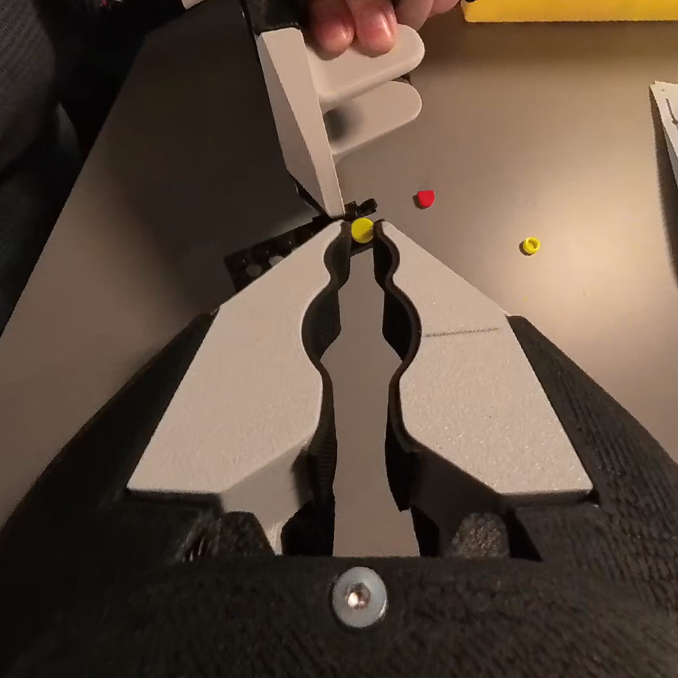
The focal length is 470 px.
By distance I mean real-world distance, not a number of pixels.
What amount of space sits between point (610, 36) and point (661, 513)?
309 millimetres

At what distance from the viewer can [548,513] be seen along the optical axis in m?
0.065

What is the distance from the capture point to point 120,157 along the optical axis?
0.731 ft

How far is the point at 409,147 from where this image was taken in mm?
231

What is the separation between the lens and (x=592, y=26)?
256 mm

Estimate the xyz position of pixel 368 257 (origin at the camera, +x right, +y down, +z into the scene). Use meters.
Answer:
(0.015, -0.041, 0.217)

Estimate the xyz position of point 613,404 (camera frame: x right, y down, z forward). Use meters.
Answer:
(0.045, 0.010, 0.077)

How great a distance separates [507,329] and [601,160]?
0.667ft

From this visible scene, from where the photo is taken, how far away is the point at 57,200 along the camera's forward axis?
0.935ft

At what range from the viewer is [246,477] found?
71mm

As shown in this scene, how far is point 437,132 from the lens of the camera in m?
0.234

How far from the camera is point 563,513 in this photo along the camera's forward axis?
0.212 ft

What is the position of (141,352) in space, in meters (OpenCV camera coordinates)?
(-0.080, 0.002, 0.204)

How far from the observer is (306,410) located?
0.079 meters
